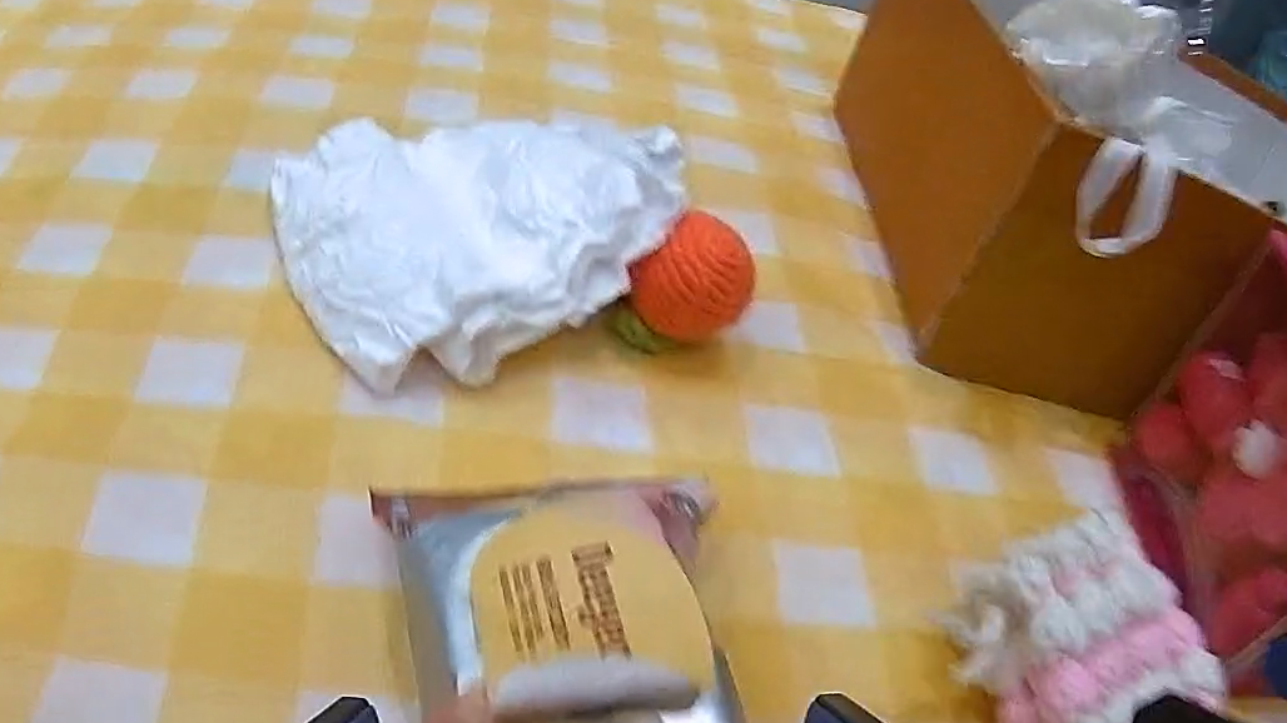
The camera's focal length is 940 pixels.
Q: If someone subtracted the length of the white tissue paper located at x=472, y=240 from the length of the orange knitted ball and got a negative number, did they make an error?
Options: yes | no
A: no
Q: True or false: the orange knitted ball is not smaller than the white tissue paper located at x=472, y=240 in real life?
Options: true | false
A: false
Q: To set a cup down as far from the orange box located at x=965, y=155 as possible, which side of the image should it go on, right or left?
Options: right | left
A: left
